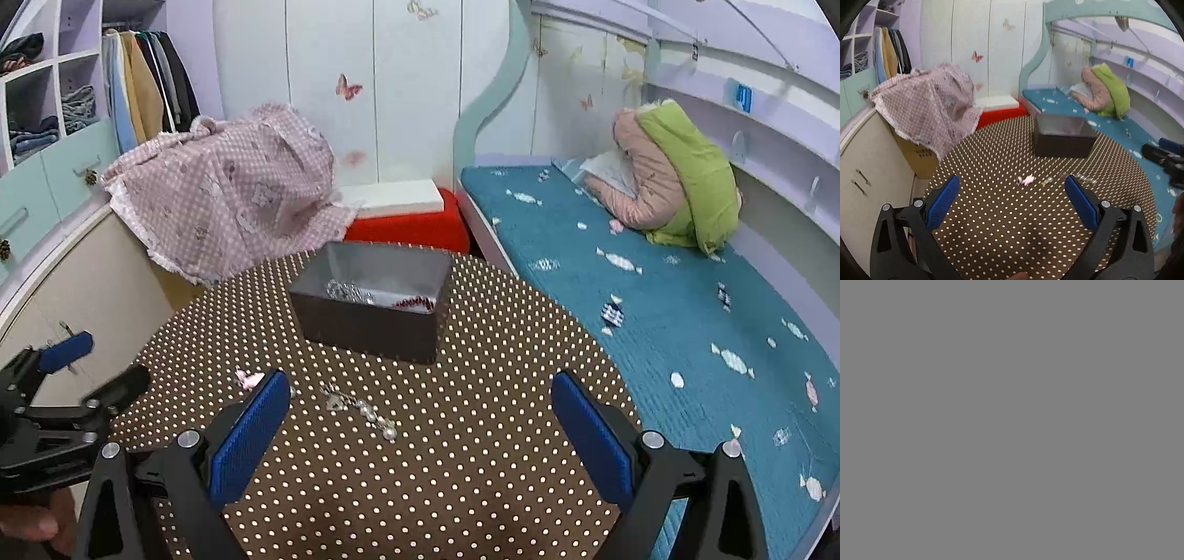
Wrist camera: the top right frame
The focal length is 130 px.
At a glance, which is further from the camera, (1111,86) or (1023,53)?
(1023,53)

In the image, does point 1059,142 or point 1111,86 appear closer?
point 1059,142

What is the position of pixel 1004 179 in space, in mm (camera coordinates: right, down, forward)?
(-16, 80, 250)

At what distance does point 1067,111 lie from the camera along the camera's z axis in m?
1.161

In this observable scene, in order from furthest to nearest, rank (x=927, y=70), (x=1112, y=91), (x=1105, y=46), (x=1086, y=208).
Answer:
(x=1105, y=46)
(x=1112, y=91)
(x=927, y=70)
(x=1086, y=208)

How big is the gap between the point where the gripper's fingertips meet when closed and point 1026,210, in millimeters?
113

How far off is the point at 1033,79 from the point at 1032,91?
0.532ft

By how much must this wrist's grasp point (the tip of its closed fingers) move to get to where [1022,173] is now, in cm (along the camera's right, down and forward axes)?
(2.1, 3.5, 13.3)

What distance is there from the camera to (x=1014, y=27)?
1.075m

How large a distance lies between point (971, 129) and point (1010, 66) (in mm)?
841

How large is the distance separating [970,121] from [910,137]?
1.965 feet

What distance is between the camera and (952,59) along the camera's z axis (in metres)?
1.106

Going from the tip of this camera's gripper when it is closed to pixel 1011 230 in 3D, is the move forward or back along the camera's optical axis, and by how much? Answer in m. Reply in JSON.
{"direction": "forward", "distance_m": 0.037}

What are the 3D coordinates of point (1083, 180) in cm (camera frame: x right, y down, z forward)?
(15.1, 8.8, 24.2)

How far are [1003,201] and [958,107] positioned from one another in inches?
37.73

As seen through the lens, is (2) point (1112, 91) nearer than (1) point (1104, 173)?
No

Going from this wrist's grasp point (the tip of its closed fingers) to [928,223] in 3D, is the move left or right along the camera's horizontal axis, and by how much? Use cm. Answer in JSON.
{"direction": "left", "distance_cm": 4.8}

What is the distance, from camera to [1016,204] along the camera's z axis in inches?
8.11

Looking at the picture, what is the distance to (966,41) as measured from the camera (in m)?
1.040

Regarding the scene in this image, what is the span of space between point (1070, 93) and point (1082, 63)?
65.0 cm

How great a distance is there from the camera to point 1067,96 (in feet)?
4.940

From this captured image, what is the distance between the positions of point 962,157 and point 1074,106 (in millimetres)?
1299

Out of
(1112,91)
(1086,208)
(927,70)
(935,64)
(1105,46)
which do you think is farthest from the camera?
(1105,46)

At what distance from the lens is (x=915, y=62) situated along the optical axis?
908 mm

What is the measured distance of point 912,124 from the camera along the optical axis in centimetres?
64.8

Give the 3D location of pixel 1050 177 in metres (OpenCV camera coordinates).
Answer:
(0.075, 0.076, 0.246)

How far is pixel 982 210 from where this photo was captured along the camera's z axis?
194 millimetres
